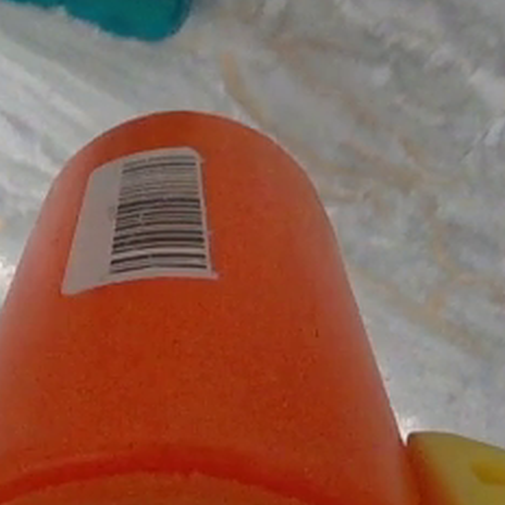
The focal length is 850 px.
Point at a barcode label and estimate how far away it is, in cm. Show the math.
Pixel: (142, 218)
Opposite edges: (76, 226), (206, 211)
Size in pixels = √((206 − 76)² + (226 − 211)²) = 131 px
True size ≈ 1.7 cm
Distance = focal length × true size / size in pixels = 850 × 1.7 / 131 = 11.0 cm
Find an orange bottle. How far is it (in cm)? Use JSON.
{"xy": [173, 495], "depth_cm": 6.7}
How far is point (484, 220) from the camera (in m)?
0.220
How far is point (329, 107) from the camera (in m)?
0.225
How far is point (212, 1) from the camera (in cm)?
22.8
